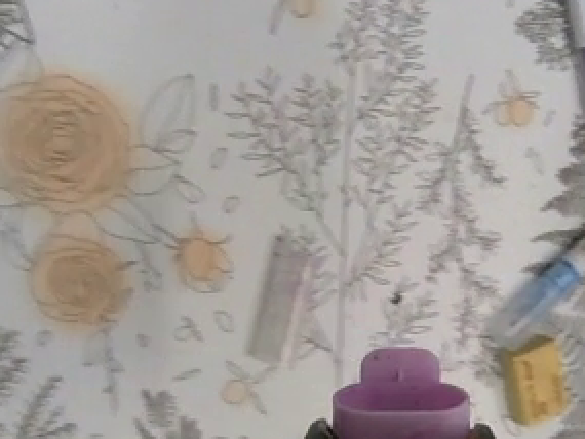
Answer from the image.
depth of the spot at (x=319, y=306)
Reply in plain English. Answer: Approximately 29.0 centimeters.
Give me the range from the camera to the spot at (x=349, y=97). Reply in plain English. Answer: Roughly 28.6 centimeters from the viewpoint.
What's the distance to the spot at (x=331, y=392) from the camera position? Reply in plain English. Answer: The camera is 29.5 centimeters from the spot at (x=331, y=392).
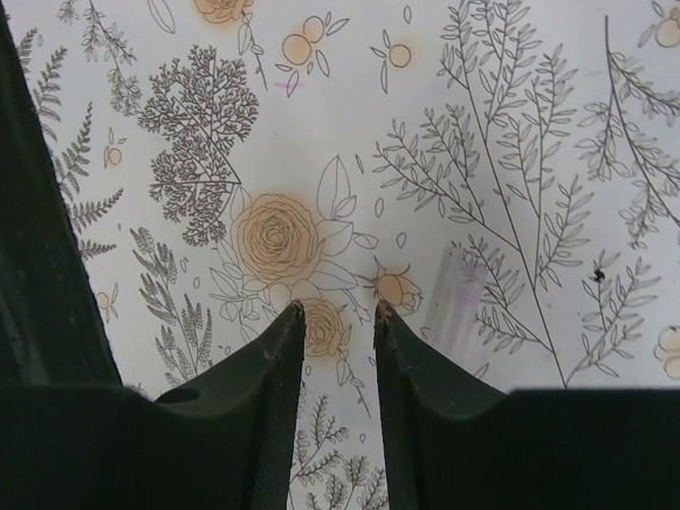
depth of the spot at (x=362, y=147)
Reply in plain English. Answer: Approximately 18.0 centimeters.
Give me the range from the camera to the spot at (x=186, y=390). Reply in plain English. Answer: Roughly 8.1 centimeters from the viewpoint.
What's the distance to the spot at (x=97, y=380) from the camera position? Reply in plain English. Answer: The camera is 24.4 centimeters from the spot at (x=97, y=380).
